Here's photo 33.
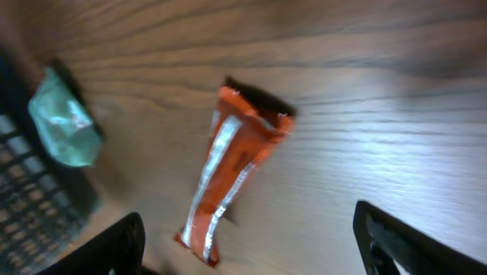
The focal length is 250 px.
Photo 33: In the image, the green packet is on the left.
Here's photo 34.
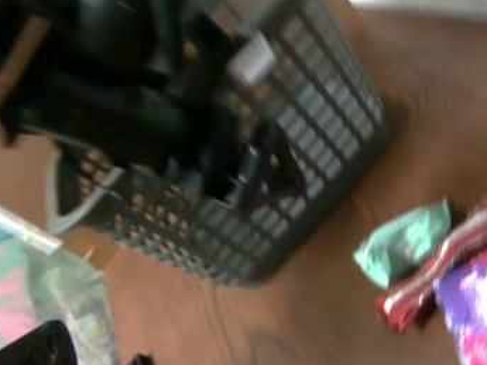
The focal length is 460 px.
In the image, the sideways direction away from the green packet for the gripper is left.
